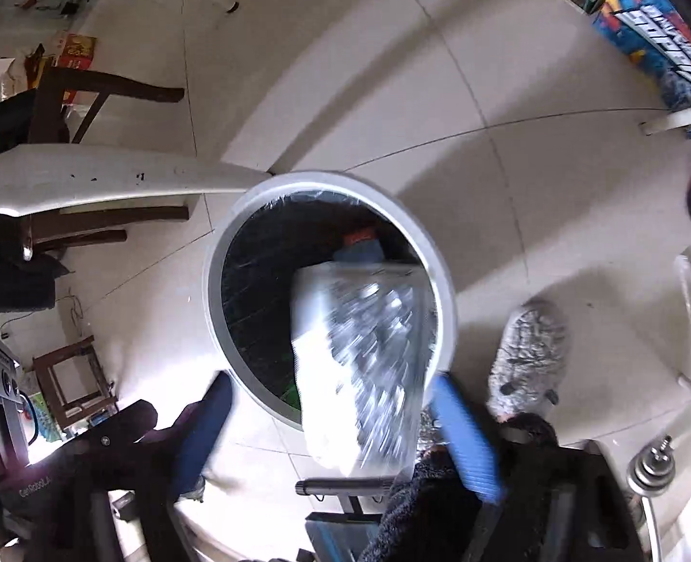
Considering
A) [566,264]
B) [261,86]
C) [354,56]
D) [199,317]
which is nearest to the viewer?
[566,264]

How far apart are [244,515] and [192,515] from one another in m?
0.745

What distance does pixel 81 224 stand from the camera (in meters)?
0.395

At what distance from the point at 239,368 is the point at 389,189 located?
342 millimetres

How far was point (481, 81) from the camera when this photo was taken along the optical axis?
1.180ft

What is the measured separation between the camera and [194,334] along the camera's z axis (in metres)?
0.715

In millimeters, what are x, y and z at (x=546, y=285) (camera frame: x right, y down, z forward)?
(309, 2, 382)

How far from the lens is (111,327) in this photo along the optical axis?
991 mm

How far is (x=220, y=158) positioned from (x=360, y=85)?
343 mm

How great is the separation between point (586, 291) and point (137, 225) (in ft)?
3.671

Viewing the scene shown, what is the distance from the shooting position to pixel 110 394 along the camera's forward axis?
120.9 cm

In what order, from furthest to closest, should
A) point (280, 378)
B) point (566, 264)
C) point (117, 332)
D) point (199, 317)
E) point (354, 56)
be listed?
1. point (117, 332)
2. point (199, 317)
3. point (354, 56)
4. point (566, 264)
5. point (280, 378)

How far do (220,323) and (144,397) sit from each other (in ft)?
3.534

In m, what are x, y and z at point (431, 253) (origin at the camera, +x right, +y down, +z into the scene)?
(0.059, -0.019, 0.198)

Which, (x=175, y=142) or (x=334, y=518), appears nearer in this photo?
(x=334, y=518)

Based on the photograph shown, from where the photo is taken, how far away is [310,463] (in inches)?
25.10

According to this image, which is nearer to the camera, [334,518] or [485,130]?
[485,130]

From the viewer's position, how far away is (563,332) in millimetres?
352

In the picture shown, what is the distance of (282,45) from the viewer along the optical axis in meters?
0.472

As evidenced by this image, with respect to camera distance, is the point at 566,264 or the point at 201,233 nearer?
the point at 566,264

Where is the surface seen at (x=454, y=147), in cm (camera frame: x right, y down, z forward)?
(16.8, -20.6, 40.3)

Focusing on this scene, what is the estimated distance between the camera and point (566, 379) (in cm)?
38.2

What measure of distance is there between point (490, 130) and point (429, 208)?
0.536 ft
